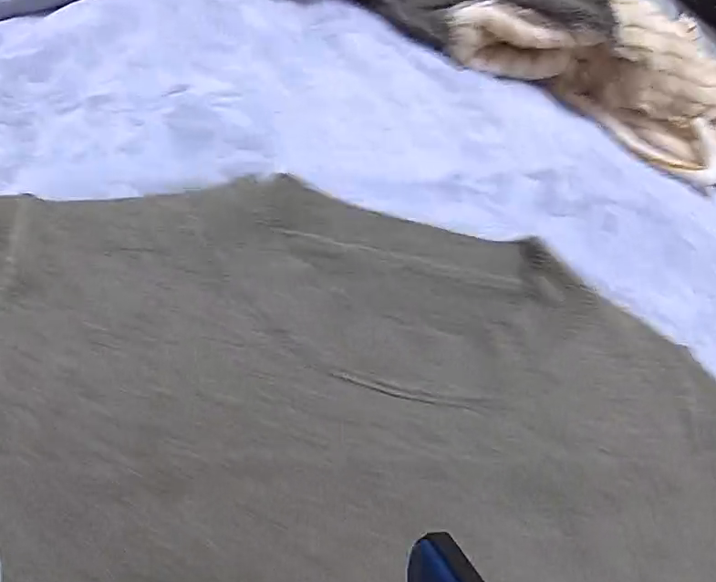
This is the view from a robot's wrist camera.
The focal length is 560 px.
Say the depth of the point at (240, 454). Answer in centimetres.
Approximately 16.2 cm
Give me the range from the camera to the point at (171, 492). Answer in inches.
Approximately 5.7 in
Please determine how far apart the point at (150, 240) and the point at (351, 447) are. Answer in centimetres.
Approximately 10.8 cm
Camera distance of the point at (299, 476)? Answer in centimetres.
Approximately 16.4 cm
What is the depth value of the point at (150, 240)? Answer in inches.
Approximately 8.1 in
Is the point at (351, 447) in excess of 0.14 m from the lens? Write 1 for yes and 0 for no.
1
